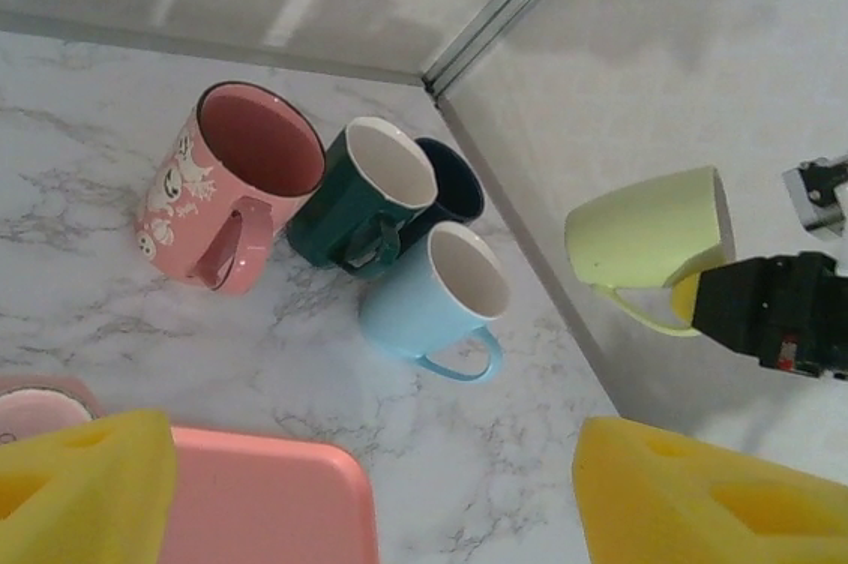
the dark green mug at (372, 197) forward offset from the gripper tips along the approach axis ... 31.0 cm
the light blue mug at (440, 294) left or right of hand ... right
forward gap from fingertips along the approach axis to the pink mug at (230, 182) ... 23.5 cm
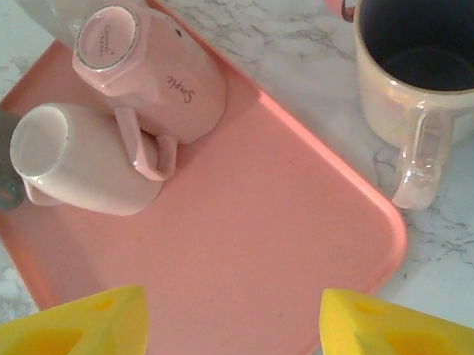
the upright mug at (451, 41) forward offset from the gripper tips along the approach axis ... 20.6 cm
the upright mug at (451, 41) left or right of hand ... right
